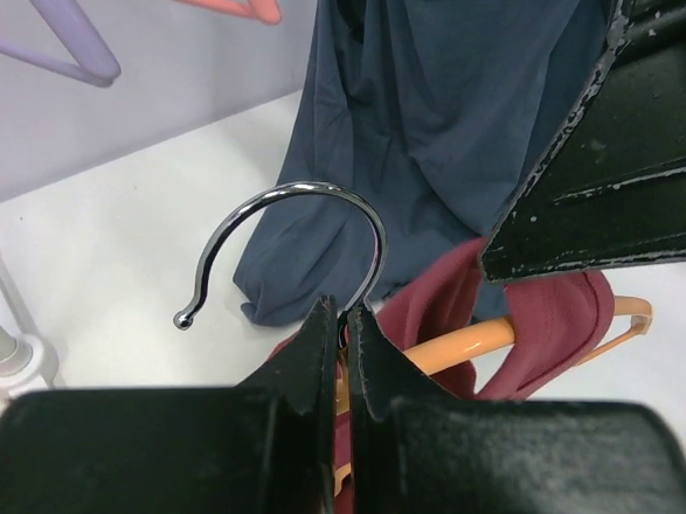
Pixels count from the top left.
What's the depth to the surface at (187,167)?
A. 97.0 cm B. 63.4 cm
B. 63.4 cm
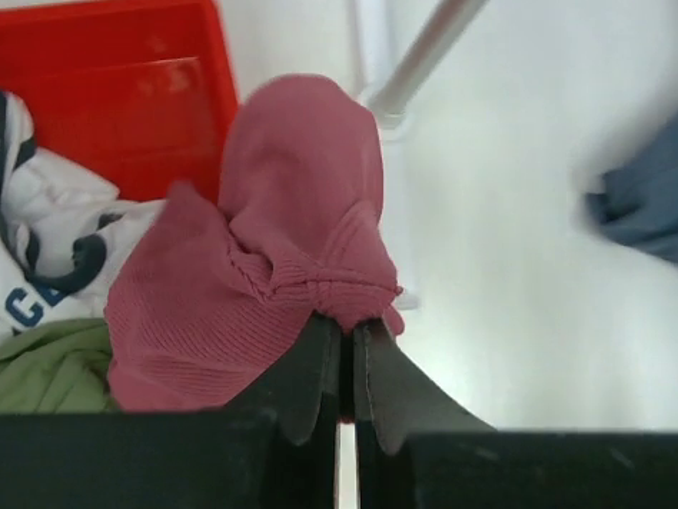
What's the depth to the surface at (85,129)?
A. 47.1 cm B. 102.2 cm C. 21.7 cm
A. 47.1 cm
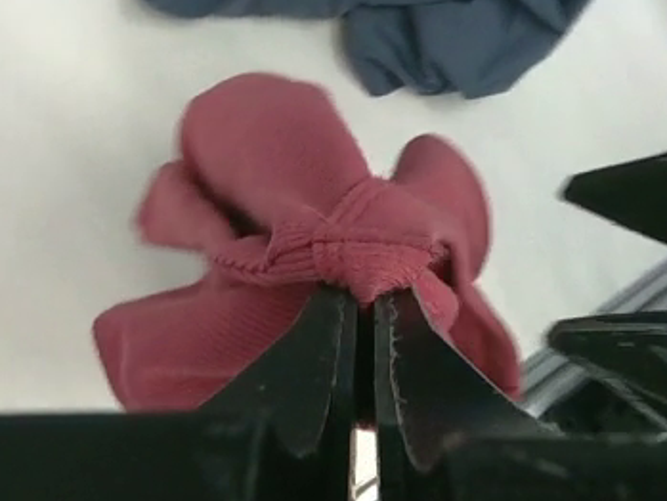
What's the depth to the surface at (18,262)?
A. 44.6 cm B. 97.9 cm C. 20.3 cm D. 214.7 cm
A. 44.6 cm
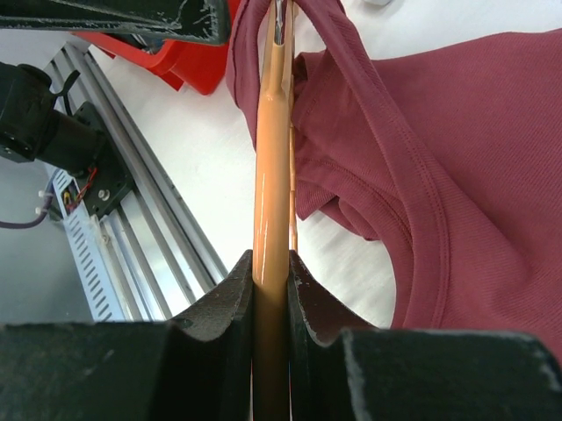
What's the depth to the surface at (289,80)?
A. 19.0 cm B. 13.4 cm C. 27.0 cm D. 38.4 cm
B. 13.4 cm
